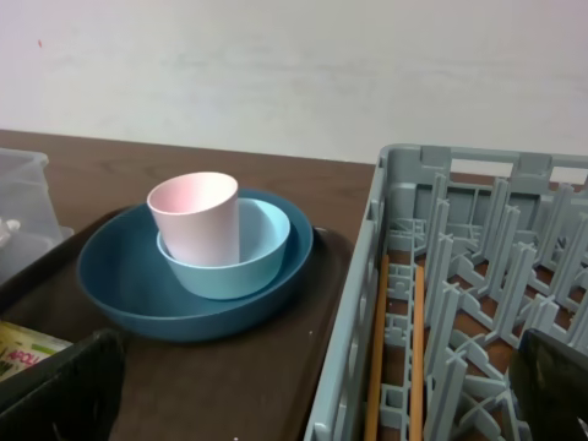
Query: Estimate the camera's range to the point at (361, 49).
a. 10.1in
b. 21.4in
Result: b. 21.4in
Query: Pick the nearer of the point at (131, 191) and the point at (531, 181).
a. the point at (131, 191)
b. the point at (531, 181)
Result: b. the point at (531, 181)
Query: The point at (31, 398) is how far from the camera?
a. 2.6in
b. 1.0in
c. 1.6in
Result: a. 2.6in
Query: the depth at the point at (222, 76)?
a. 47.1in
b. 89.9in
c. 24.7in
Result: c. 24.7in
